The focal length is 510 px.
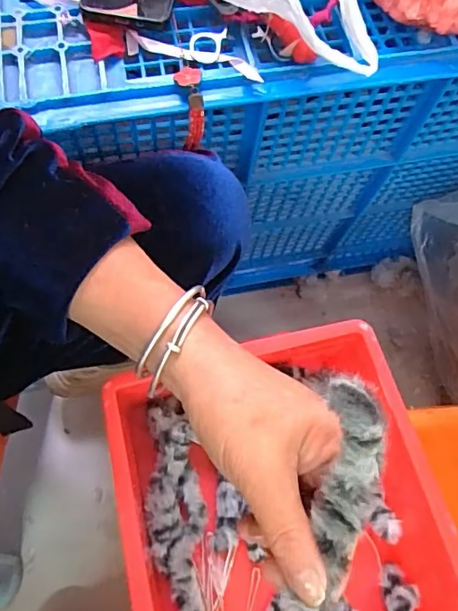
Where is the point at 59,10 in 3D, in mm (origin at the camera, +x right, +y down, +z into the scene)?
(-151, -265, 413)

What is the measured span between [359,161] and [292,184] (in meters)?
0.079

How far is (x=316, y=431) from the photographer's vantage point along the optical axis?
273mm

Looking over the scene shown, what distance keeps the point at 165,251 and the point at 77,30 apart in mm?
226

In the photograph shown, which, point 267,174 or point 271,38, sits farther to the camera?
point 267,174

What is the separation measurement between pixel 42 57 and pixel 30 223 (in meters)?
0.181

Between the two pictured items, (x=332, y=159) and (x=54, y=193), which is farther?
(x=332, y=159)

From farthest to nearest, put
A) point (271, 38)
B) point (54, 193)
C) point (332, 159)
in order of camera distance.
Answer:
point (332, 159), point (271, 38), point (54, 193)

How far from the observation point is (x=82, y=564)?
2.568ft

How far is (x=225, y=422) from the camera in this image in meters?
0.273

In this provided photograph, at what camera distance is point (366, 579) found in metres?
0.507

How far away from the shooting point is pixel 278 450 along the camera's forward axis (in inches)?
10.56

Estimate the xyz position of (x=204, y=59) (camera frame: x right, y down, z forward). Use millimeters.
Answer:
(-22, -223, 427)

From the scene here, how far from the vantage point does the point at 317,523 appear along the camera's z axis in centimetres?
26.0

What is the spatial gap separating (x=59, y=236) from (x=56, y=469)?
1.943 ft

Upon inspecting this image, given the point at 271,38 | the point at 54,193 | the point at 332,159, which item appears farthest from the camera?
the point at 332,159

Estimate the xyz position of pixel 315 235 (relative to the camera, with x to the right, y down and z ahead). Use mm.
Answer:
(129, -116, 779)

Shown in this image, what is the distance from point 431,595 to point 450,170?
0.457 metres

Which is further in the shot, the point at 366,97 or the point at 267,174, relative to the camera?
the point at 267,174

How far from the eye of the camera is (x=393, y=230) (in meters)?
0.820

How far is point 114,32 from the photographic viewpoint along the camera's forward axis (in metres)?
0.418

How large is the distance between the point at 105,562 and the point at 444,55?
0.763 m

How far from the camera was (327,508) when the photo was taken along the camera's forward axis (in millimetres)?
257
